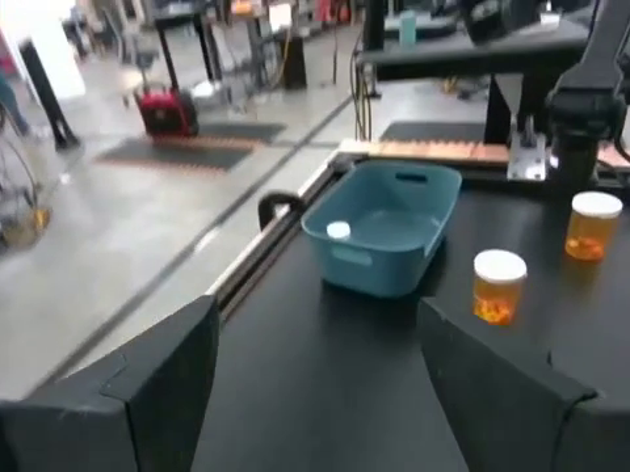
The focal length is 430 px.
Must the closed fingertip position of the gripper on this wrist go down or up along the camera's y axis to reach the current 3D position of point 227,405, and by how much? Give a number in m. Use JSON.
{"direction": "down", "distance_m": 0.138}

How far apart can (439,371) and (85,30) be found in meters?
5.814

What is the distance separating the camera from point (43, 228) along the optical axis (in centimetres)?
246.9

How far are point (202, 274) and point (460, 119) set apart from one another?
6.870 ft

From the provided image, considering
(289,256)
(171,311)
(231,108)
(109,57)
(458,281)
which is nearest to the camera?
(458,281)

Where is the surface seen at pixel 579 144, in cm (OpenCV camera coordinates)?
(35.6, -12.4, 60.2)

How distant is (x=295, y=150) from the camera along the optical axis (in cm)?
299.4

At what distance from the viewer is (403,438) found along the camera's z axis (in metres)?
0.347

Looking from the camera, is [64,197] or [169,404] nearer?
[169,404]

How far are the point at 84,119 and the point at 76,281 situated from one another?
3.073 m

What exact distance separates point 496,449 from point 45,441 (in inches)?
2.85

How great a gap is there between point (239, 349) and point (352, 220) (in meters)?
0.247

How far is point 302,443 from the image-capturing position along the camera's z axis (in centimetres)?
35.0

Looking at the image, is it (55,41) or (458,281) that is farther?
(55,41)

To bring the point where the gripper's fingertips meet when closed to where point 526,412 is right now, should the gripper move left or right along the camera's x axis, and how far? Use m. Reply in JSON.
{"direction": "right", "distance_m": 0.032}

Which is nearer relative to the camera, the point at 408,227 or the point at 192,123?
the point at 408,227

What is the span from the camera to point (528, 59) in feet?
2.772

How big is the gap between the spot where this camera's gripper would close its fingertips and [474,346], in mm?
39

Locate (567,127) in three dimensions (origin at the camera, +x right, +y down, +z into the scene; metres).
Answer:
(0.333, -0.144, 0.588)

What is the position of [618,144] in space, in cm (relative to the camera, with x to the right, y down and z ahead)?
(41.3, -12.4, 61.0)

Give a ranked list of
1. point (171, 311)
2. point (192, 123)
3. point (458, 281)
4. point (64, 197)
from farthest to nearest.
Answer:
point (192, 123) > point (64, 197) > point (171, 311) > point (458, 281)

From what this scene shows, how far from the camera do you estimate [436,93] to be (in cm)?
354.8

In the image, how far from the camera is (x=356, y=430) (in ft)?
1.169

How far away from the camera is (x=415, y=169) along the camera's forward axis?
596mm

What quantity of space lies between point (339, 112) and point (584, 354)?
333.6 centimetres

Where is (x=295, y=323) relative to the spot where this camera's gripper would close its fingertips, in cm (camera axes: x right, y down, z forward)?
(-2.3, 7.6, 36.0)

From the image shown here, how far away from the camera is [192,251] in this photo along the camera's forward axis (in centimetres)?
209.1
